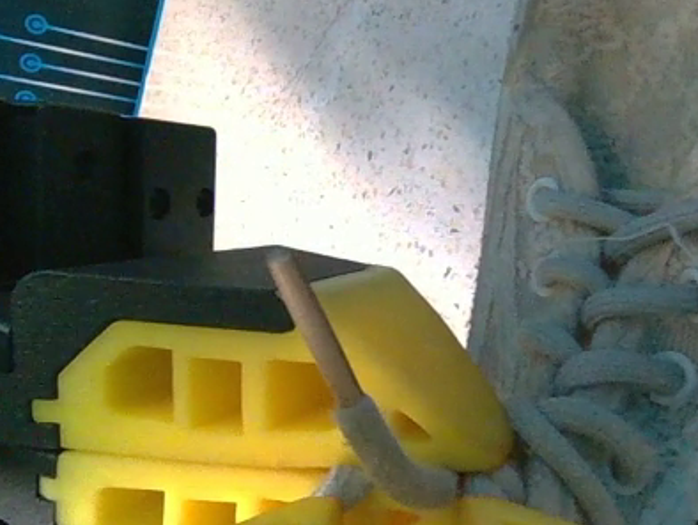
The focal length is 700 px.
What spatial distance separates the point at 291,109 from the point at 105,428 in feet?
0.914

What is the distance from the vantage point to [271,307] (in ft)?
0.308

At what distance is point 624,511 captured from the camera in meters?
0.107

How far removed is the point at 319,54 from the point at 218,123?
0.138 m

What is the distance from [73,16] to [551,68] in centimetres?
60.6

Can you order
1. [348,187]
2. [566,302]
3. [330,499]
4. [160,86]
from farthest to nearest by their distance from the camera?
[160,86], [348,187], [566,302], [330,499]

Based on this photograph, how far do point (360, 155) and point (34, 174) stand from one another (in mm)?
184

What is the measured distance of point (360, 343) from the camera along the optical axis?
0.312ft

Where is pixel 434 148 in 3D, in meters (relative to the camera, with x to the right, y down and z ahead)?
(0.031, -0.041, 0.250)

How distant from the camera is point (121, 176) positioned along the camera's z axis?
5.47 inches

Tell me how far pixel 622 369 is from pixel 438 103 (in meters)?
0.162

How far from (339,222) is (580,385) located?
208 millimetres

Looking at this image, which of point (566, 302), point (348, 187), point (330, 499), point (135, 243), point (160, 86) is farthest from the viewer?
point (160, 86)

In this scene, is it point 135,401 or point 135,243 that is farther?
point 135,243

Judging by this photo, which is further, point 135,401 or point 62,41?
point 62,41

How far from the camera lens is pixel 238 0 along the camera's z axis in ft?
1.442

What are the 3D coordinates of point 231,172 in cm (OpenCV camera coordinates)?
(-7.1, -5.4, 42.7)

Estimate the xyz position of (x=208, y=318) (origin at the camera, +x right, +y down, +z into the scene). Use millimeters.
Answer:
(-19, 8, 95)

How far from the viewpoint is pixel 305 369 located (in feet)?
0.327

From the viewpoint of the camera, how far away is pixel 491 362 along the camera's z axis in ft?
0.451

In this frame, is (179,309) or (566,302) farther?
(566,302)

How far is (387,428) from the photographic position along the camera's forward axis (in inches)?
3.53

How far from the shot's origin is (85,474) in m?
0.101
